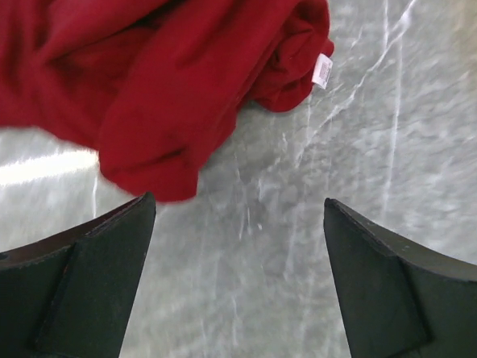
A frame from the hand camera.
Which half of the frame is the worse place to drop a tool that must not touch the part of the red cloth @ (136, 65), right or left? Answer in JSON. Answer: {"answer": "left"}
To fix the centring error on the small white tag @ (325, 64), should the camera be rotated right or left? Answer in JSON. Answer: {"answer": "right"}
